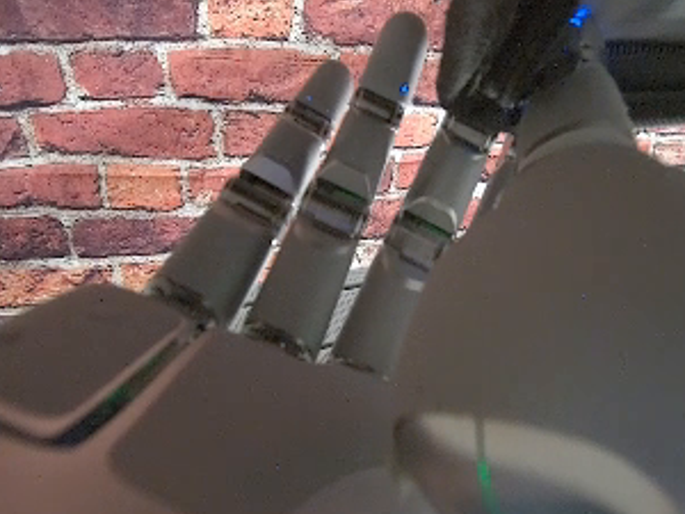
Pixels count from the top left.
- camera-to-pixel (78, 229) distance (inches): 27.4
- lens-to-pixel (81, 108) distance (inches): 23.5
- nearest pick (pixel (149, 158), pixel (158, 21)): pixel (158, 21)
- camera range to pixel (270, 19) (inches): 22.2
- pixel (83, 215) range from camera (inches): 27.0
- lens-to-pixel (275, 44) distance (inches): 23.1
